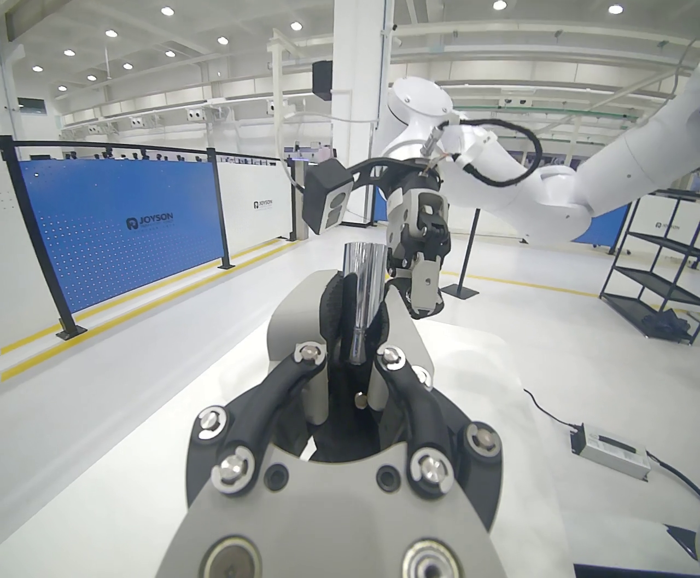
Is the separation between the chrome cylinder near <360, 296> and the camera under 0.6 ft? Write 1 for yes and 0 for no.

1

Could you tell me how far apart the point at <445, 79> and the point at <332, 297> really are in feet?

23.0

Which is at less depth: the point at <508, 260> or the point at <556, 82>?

point at <508, 260>

